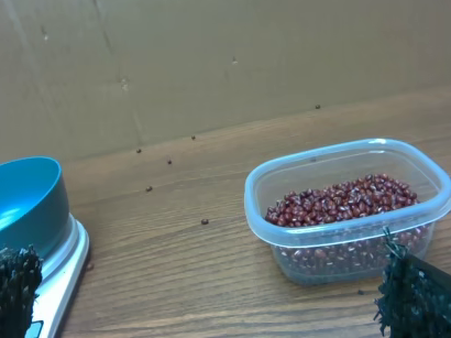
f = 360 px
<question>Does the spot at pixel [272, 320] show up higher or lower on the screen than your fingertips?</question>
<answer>lower</answer>
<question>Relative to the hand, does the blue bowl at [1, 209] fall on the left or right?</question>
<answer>left</answer>
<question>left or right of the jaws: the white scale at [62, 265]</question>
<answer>left</answer>
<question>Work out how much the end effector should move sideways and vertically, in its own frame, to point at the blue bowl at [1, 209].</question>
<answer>left 259mm, then down 184mm</answer>
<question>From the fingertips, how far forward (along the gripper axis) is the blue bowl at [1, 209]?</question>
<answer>279mm</answer>
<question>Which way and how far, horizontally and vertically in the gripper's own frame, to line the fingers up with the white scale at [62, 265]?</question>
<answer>left 155mm, then down 194mm</answer>
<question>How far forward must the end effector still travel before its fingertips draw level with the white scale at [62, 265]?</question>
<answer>199mm</answer>
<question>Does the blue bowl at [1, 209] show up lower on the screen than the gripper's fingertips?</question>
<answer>no</answer>
